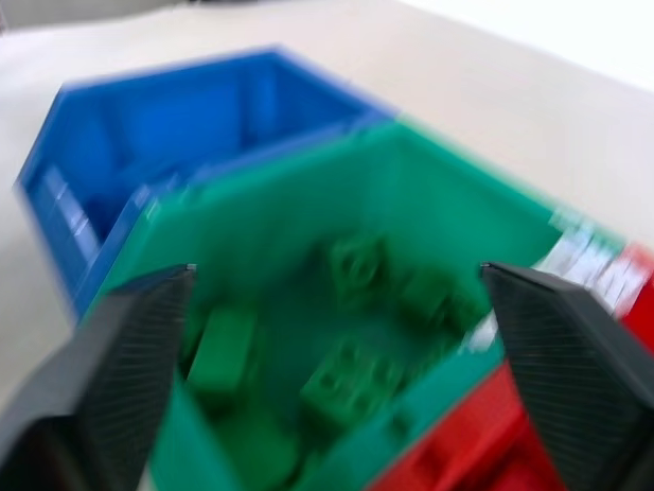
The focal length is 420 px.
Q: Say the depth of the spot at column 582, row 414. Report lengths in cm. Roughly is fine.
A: 7 centimetres
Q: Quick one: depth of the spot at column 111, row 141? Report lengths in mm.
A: 240 millimetres
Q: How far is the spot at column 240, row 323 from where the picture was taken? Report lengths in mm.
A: 174 millimetres
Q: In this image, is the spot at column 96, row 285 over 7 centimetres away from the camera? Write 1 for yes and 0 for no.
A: 1
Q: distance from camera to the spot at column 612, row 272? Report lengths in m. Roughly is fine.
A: 0.15 metres
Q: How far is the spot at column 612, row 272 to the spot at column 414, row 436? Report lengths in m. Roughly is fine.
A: 0.10 metres
